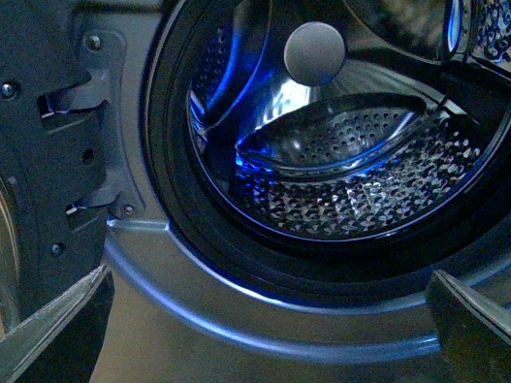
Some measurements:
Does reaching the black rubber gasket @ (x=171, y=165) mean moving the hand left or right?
left
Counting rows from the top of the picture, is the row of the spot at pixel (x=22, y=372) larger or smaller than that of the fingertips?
larger
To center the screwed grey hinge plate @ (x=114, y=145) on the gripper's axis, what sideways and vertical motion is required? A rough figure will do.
left: 11 centimetres, down: 5 centimetres
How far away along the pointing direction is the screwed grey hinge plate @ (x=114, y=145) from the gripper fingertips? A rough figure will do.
approximately 24 centimetres
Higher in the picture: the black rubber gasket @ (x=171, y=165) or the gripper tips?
the black rubber gasket @ (x=171, y=165)
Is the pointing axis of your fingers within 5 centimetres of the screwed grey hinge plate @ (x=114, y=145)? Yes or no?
no
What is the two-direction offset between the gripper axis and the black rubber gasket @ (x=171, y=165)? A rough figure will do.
left: 6 centimetres, down: 7 centimetres
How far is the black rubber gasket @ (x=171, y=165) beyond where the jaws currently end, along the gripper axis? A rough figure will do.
approximately 24 centimetres
